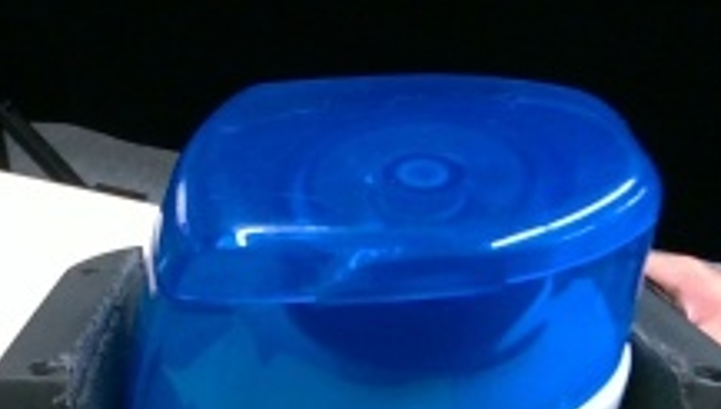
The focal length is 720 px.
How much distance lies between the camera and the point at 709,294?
396 millimetres

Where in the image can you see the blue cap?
(393, 267)

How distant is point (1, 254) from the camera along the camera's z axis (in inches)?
19.50

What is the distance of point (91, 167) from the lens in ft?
5.57

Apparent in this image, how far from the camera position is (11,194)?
0.56 m

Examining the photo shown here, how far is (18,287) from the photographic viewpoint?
0.47 m
